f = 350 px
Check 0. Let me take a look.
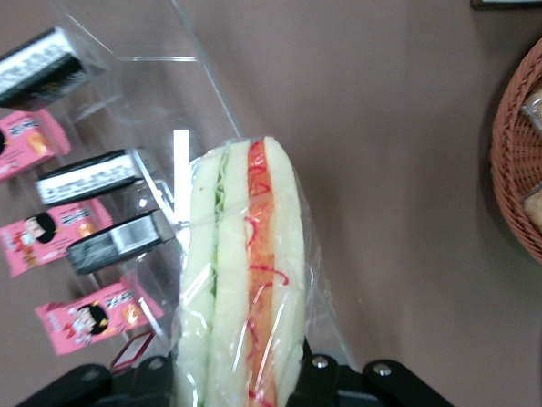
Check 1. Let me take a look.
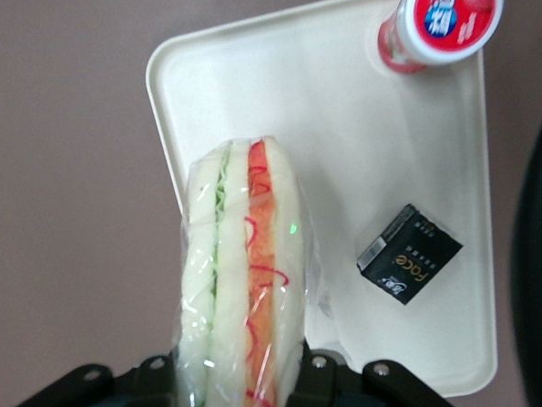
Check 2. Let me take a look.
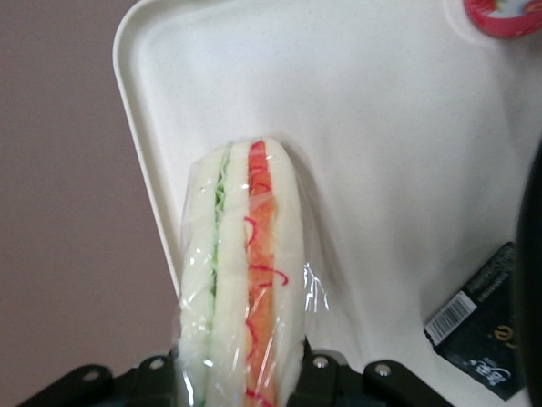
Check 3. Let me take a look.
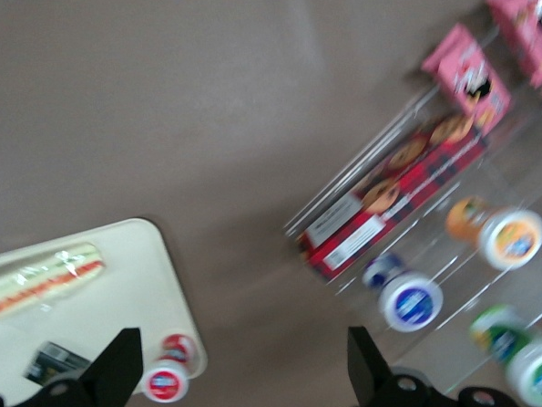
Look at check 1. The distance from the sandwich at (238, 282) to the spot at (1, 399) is 0.448 m.
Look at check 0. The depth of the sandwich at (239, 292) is 0.128 m.
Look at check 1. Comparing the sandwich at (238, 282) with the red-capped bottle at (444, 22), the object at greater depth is the red-capped bottle.
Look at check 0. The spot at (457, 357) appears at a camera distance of 0.421 m.
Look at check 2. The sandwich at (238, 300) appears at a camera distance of 0.129 m.
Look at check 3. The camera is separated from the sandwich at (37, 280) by 0.441 m.
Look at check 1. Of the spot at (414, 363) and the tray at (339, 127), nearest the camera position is the tray at (339, 127).
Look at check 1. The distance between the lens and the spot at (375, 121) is 0.299 m.
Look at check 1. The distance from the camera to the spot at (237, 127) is 0.307 m.
